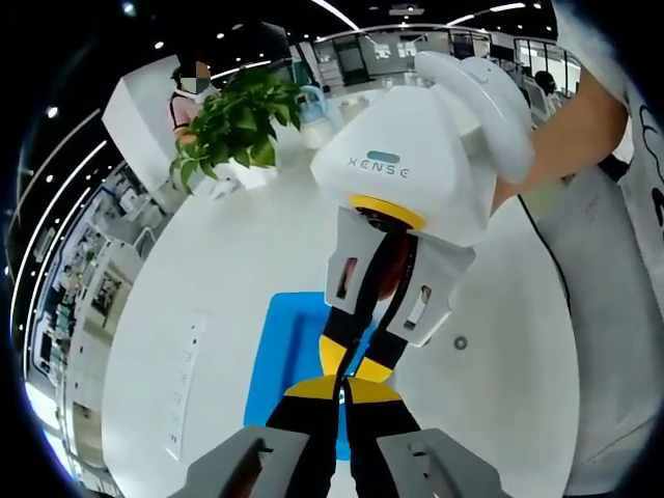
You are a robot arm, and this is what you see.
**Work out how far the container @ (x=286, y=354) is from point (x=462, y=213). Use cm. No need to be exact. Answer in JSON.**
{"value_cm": 27}

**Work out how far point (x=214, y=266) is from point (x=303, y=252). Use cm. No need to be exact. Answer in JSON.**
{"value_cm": 23}

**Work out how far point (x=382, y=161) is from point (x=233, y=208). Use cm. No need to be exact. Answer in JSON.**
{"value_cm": 60}

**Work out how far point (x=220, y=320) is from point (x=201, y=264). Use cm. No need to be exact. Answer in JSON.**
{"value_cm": 20}

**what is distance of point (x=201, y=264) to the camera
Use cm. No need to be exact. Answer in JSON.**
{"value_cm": 45}

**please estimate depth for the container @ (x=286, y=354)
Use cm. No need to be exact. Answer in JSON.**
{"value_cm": 27}

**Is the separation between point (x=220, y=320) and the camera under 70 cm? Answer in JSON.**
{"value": true}

